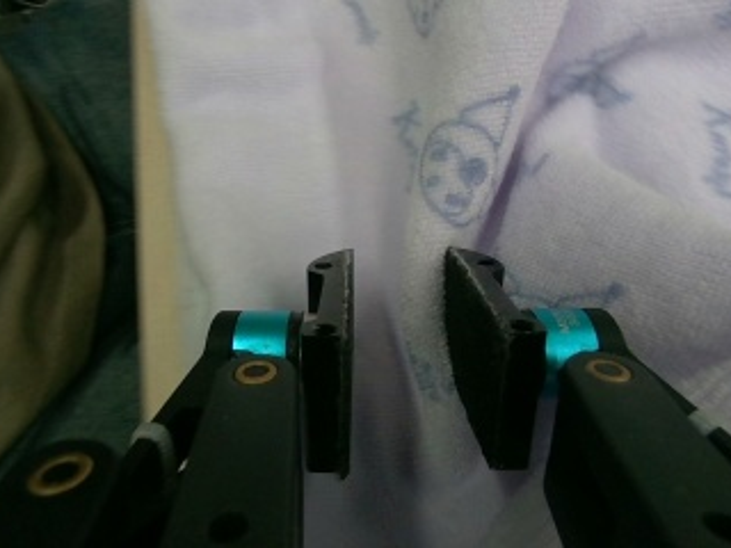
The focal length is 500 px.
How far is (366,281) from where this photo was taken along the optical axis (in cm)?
11.7

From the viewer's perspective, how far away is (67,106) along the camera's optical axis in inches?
10.85

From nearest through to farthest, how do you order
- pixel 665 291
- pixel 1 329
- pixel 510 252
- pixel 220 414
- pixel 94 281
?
pixel 220 414 → pixel 665 291 → pixel 510 252 → pixel 1 329 → pixel 94 281

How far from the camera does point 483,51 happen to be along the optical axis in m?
0.115

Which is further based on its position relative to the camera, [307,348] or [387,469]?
[387,469]

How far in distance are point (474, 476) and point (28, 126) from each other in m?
0.263

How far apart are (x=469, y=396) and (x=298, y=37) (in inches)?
4.32

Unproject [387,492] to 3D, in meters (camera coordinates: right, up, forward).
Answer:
(0.004, -0.045, 0.102)

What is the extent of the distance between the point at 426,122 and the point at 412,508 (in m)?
0.086

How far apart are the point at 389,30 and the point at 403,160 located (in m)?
0.044

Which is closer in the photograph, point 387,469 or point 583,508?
point 583,508

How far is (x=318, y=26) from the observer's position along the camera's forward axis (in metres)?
0.145

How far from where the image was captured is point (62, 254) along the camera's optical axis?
22.8 cm

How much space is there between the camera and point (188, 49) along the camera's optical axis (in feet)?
0.446

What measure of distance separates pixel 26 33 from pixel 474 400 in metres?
0.348

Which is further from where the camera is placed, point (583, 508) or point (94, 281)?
point (94, 281)

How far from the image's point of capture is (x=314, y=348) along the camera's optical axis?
76 millimetres

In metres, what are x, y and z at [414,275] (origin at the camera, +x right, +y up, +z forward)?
(0.011, 0.000, 0.110)

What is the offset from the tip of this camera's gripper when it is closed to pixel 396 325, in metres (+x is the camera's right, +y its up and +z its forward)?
(0.002, -0.003, -0.001)

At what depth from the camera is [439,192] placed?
111 millimetres

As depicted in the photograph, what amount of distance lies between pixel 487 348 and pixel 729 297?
0.048 meters

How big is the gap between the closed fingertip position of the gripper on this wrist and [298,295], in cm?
2.0

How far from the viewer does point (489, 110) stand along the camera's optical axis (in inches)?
4.47

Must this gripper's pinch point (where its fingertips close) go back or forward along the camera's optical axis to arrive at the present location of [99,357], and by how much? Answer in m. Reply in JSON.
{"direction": "forward", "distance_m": 0.113}

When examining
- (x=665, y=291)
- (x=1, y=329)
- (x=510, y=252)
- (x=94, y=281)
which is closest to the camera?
(x=665, y=291)

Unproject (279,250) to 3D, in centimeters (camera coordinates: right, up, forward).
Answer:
(-2.0, 0.5, 11.2)

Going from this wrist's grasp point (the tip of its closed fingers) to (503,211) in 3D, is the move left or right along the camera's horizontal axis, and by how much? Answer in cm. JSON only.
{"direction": "right", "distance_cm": 2.8}
